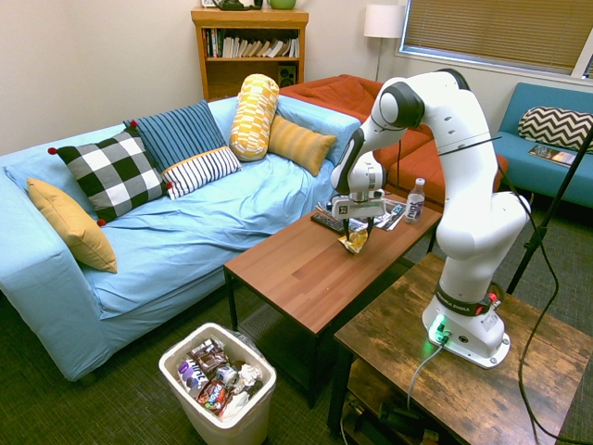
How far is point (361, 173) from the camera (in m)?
1.176
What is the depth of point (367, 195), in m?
1.305
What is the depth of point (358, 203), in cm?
132.6
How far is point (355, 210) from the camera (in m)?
1.348
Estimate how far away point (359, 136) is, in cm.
105.1
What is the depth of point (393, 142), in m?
1.034
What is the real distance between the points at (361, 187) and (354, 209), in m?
0.168
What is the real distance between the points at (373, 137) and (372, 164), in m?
0.181
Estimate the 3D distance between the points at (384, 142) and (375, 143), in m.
0.023
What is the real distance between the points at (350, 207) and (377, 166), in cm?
20.6
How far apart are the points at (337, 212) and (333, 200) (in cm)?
4.7
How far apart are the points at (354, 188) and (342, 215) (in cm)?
18.6
